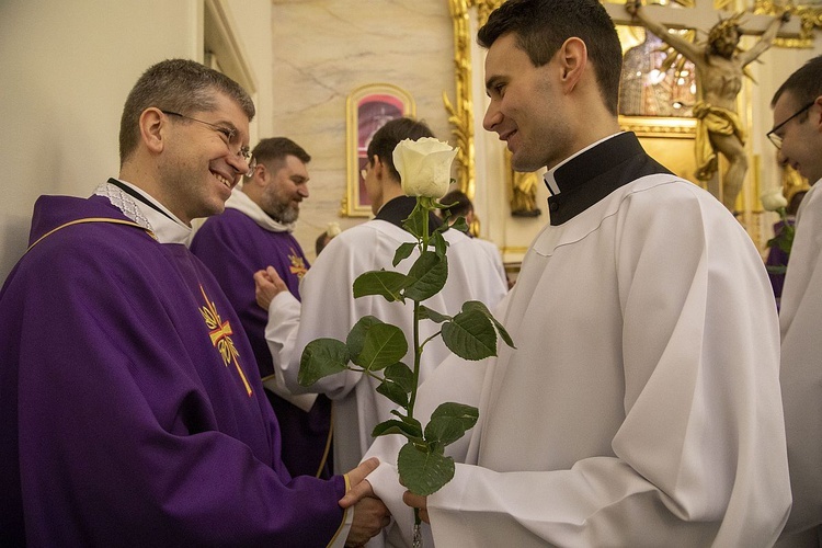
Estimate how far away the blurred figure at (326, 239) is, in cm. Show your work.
Endpoints: (339, 224), (315, 248)
Actual size ≈ 24.1 cm
Apparent size = √((339 - 315)² + (248 - 224)²) = 34 px
Focal length ≈ 760 px
Depth = focal length · actual size / apparent size = 760 · 24.1 / 34 = 538.7 cm
